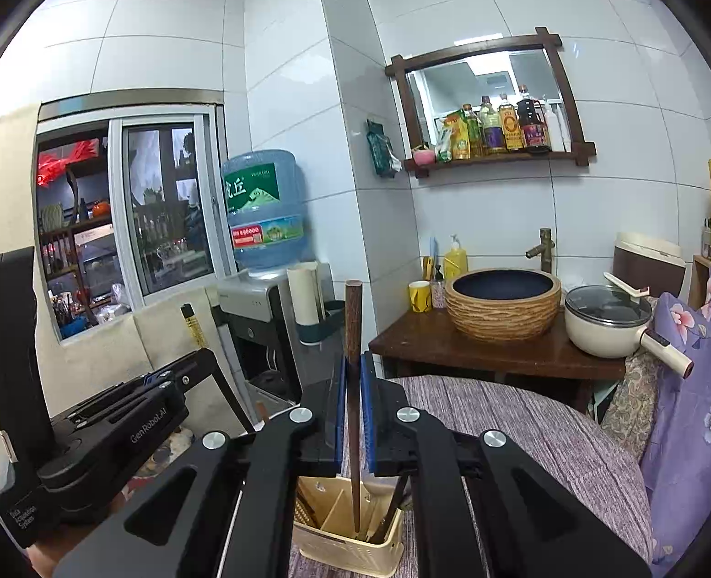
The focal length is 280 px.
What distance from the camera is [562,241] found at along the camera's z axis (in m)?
0.823

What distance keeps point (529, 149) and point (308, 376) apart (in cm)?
107.2

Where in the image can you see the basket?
[346, 546]

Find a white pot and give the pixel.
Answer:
(607, 321)

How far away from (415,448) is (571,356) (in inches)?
29.31

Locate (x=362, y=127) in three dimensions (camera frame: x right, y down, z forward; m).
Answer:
(0.024, -0.545, 0.840)

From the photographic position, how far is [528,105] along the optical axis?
2.146 ft

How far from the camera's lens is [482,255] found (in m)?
1.028

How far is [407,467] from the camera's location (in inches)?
2.54

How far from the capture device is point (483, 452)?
6.0 cm

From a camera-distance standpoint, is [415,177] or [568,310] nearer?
[568,310]

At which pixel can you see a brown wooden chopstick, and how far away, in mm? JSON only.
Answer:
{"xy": [352, 314], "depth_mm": 123}

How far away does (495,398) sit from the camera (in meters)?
0.511

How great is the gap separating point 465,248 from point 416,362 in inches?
20.03

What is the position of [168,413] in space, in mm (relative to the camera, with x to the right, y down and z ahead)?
(-77, 51, 89)

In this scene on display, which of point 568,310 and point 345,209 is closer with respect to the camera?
point 568,310

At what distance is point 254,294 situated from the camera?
2.599 feet

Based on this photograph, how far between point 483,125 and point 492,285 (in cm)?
58.2

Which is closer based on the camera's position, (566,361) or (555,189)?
(566,361)

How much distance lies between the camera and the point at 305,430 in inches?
2.91

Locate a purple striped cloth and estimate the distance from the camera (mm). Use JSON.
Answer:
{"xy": [534, 432], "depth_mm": 388}
